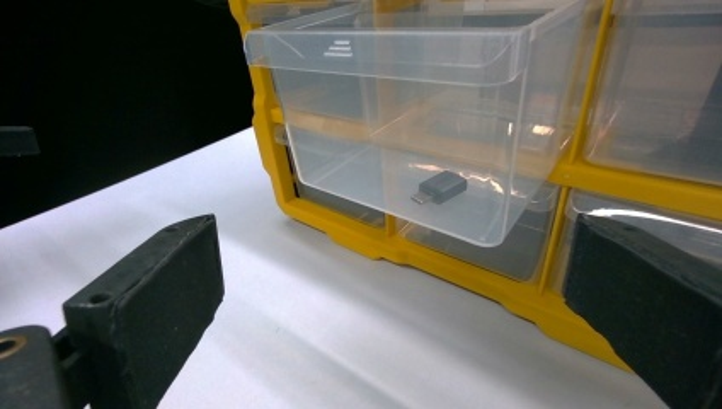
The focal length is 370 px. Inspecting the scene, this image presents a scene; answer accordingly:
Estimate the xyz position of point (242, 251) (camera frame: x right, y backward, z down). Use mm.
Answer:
(-110, -349, 43)

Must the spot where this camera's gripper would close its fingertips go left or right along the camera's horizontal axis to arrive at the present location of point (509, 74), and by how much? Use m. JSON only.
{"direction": "right", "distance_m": 0.032}

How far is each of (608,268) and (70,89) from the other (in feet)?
4.048

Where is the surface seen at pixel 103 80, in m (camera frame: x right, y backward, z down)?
(-0.705, -1.008, -0.343)

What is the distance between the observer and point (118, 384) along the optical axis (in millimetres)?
61

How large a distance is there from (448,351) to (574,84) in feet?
0.557

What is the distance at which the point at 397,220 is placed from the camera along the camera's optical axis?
29.6 centimetres

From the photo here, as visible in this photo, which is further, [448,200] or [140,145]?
[140,145]

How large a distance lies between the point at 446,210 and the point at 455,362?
0.127m

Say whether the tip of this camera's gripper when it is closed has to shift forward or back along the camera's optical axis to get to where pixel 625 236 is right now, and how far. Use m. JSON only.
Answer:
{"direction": "back", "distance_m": 0.031}

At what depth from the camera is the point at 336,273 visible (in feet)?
1.019

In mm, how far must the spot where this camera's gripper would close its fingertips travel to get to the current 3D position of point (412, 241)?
188

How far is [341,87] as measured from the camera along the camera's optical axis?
0.153 m

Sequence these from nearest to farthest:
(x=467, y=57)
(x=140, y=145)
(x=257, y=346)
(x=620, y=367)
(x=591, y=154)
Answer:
(x=467, y=57), (x=591, y=154), (x=620, y=367), (x=257, y=346), (x=140, y=145)

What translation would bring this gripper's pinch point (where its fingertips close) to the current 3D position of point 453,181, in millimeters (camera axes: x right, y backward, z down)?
(28, -32, -18)

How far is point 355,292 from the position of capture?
29.1 cm

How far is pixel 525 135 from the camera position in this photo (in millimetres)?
126

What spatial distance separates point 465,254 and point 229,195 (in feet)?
0.984

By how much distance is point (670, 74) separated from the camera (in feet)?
0.499

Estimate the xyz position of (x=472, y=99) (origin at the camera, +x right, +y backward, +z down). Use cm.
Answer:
(3.8, -12.4, -3.5)

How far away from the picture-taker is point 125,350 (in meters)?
0.060

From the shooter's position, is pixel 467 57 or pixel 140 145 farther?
pixel 140 145

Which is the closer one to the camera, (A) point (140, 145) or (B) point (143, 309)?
(B) point (143, 309)

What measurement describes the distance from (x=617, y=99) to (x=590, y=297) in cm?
12.3

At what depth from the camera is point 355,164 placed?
0.564 feet

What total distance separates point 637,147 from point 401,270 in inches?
7.27

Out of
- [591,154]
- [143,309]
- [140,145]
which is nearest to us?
[143,309]
